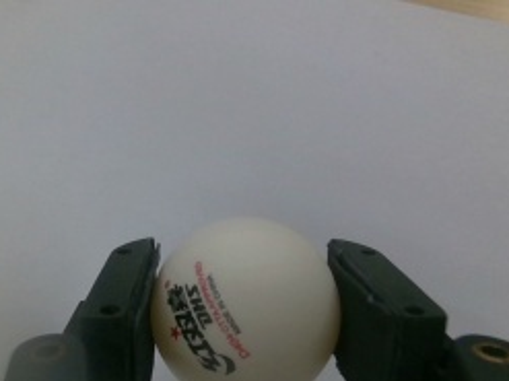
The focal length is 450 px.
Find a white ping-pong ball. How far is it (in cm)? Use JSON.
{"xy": [244, 309], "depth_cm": 7.3}
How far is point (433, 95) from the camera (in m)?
0.24
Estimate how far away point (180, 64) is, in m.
0.27
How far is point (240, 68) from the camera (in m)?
0.27
